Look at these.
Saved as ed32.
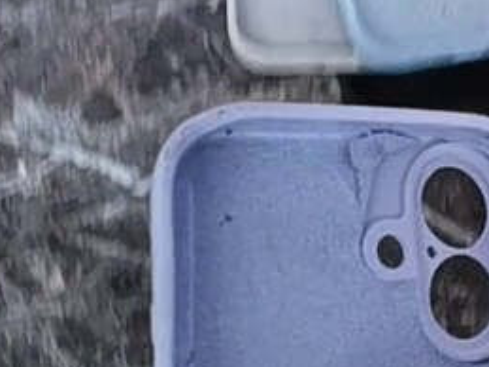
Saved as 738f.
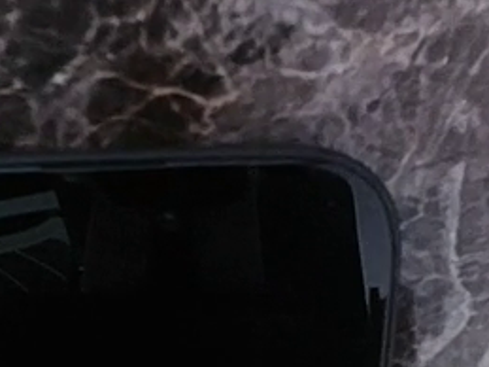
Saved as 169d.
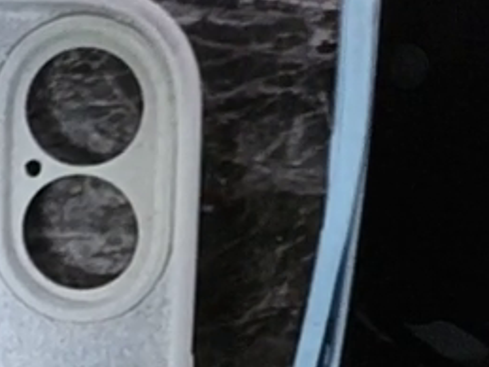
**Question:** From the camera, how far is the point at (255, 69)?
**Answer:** Approx. 8.9 cm.

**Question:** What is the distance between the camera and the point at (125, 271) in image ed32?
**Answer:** Approx. 22.8 cm.

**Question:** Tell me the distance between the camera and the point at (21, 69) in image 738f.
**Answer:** Approx. 7.9 cm.

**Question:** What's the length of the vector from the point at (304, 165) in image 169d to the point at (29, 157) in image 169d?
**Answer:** Approx. 3.9 cm.

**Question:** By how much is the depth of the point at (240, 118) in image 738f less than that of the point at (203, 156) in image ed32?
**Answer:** 2.8 cm.

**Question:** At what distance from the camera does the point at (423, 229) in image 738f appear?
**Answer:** Approx. 8.9 cm.

